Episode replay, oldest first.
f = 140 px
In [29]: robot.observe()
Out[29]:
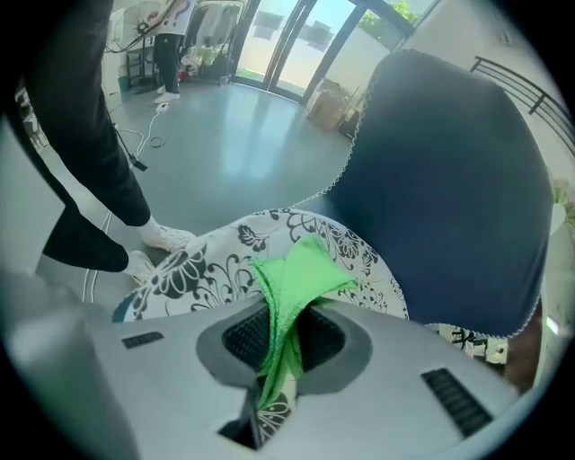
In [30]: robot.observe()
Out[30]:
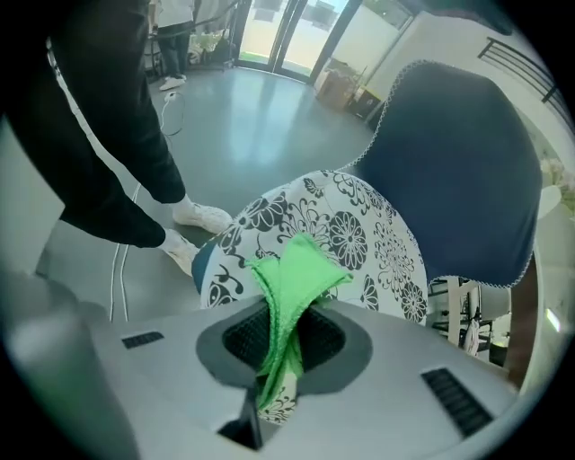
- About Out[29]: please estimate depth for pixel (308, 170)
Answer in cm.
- ~105.1 cm
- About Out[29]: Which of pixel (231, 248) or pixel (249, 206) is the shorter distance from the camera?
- pixel (231, 248)
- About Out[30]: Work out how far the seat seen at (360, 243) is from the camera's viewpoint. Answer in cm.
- ~19.0 cm
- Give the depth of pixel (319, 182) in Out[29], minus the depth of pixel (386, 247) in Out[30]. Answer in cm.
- 82.5 cm
